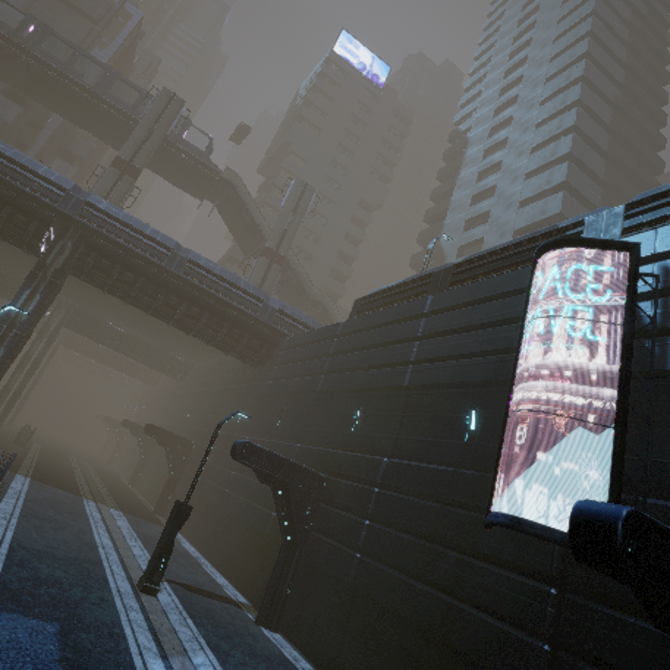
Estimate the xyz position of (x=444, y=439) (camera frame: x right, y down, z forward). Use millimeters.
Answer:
(3013, 2847, 13937)

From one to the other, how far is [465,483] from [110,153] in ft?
221

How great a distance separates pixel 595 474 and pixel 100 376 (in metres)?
75.2

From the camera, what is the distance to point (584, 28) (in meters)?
42.9

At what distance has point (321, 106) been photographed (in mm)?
64201

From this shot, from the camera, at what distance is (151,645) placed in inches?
413

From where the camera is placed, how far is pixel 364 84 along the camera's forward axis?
226 feet

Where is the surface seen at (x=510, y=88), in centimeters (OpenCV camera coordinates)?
(1878, -2674, 5009)

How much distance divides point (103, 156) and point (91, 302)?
29547mm

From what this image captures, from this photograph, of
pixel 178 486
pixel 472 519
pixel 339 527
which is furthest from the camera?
pixel 178 486

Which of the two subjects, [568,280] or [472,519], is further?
[568,280]

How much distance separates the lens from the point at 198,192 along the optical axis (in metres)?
43.3

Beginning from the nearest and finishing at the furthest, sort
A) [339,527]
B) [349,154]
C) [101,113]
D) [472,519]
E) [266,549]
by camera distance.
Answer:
[472,519]
[339,527]
[266,549]
[101,113]
[349,154]

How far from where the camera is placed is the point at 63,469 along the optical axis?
109 ft

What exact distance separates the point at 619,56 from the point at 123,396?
258 ft

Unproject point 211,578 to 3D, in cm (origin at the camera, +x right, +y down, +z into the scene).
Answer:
(-504, 963, 1948)

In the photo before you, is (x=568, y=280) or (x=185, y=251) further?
(x=185, y=251)

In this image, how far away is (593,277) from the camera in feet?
40.2

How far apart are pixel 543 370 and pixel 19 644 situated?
11891 mm

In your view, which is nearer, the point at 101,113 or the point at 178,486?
the point at 178,486

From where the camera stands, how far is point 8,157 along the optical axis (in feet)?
68.9

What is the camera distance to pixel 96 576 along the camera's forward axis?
43.4 feet

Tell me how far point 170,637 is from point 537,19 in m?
63.4
